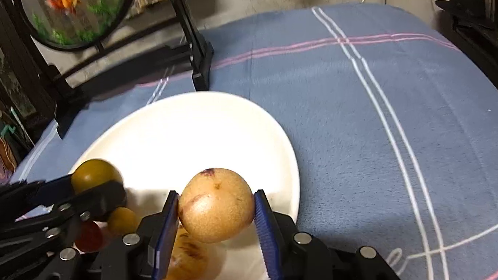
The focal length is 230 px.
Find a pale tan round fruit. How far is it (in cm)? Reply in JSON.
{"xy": [216, 203], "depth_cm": 10.3}
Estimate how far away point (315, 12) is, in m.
0.357
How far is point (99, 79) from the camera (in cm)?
39.9
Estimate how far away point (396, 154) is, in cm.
14.0
